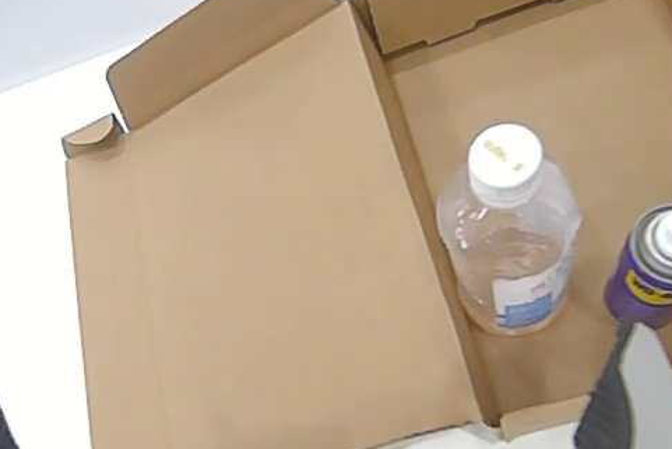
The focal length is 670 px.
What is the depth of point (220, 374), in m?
0.449
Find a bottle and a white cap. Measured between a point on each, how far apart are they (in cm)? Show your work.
Bottle: pixel (506, 221), depth ≈ 29.7 cm
White cap: pixel (506, 155), depth ≈ 27.4 cm
Offset in the image plane ≈ 2.5 cm
Depth offset = 29.7 - 27.4 = 2.3 cm
Straight-line distance = sqrt(offset in the image plane^2 + depth offset^2) = sqrt(2.5^2 + 2.3^2) = 3.4 cm
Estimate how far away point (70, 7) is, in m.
1.806
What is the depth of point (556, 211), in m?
0.301
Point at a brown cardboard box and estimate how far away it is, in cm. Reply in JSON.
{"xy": [264, 283], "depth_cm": 44.9}
